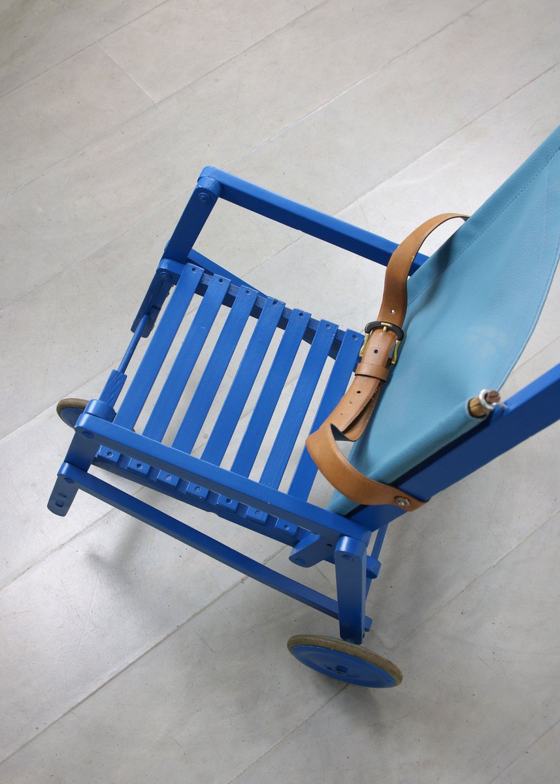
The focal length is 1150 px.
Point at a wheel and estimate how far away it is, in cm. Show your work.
Location: (344, 661)
Edges: (288, 642), (402, 679)
Apparent size = √((402 − 288)² + (679 − 642)²) = 120 px
True size ≈ 11.8 cm
Distance from the camera = focal length × true size / apparent size = 1150 × 11.8 / 120 = 113.1 cm
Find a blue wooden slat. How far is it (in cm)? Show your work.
Location: (304, 218)
Edges: (200, 174), (419, 265)
Apparent size = √((419 − 200)² + (265 − 174)²) = 237 px
True size ≈ 22.4 cm
Distance from the camera = focal length × true size / apparent size = 1150 × 22.4 / 237 = 108.7 cm
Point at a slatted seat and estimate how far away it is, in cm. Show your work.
Location: (242, 383)
Edges: (136, 479), (310, 315)
Apparent size = √((310 − 136)² + (479 − 315)²) = 239 px
True size ≈ 22.9 cm
Distance from the camera = focal length × true size / apparent size = 1150 × 22.9 / 239 = 110.2 cm
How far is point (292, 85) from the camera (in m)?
1.48
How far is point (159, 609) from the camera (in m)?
1.23
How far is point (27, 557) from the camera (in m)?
1.24
